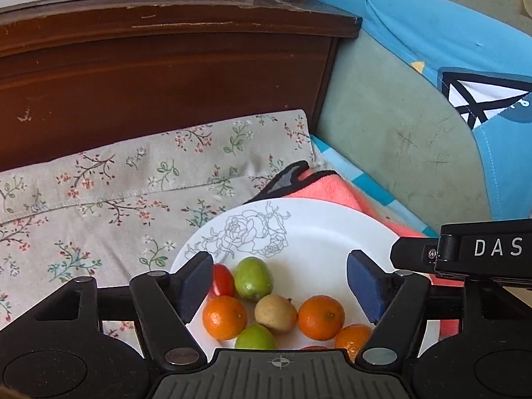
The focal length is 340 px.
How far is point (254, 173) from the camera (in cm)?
38.7
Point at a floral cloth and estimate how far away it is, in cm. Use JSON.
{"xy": [55, 216], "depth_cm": 26.5}
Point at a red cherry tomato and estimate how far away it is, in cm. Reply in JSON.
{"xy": [222, 281], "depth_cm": 22.7}
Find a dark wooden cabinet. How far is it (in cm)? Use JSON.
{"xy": [146, 76], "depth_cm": 30.5}
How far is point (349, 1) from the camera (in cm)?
41.1
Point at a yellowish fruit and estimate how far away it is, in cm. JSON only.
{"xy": [275, 312], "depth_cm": 20.5}
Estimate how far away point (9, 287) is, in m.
0.19
